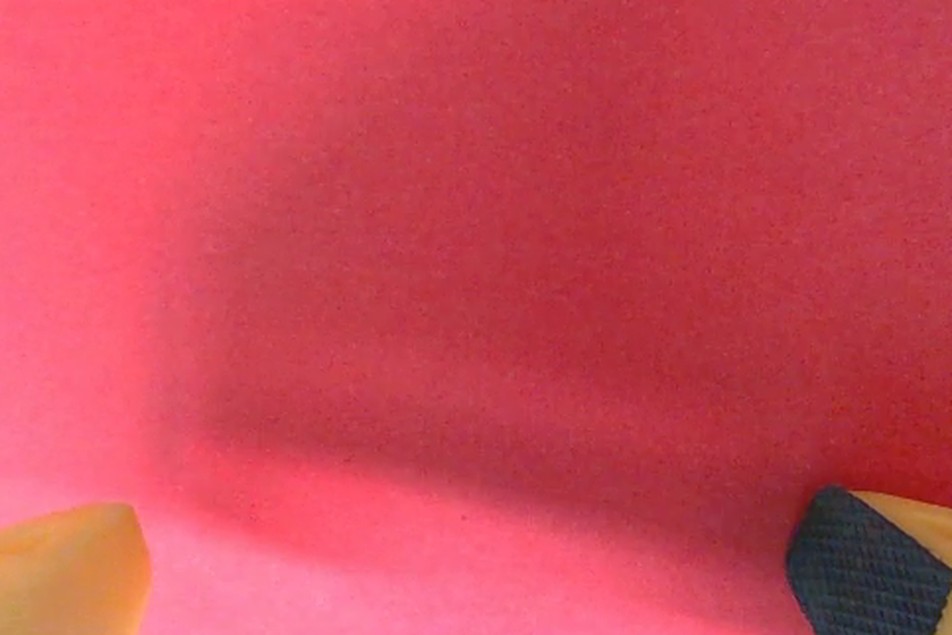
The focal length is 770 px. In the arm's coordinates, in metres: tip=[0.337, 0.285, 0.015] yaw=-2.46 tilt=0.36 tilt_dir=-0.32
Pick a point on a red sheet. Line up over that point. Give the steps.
Red sheet: at (444, 184)
Where the gripper would land: (496, 499)
Error right in the picture ≈ -0.005 m
Error up in the picture ≈ 0.041 m
Picture right, in the arm's axes = (cos(yaw), sin(yaw)) = (cos(-2.46), sin(-2.46)) = (-0.777, -0.630)
Picture up, in the arm's axes = (-sin(yaw), cos(yaw)) = (0.630, -0.777)
Move = error right × picture right + error up × picture up = -0.005 × (-0.777, -0.630) + 0.041 × (0.630, -0.777) = (0.030, -0.029) m
Goal = tip + move = (0.337, 0.285) + (0.030, -0.029) = (0.367, 0.256) m
Distance to move = √(0.030² + (-0.029)²) = 0.042 m
Already lined up (within 0.02 m)? 0.042 ≥ 0.02, so no
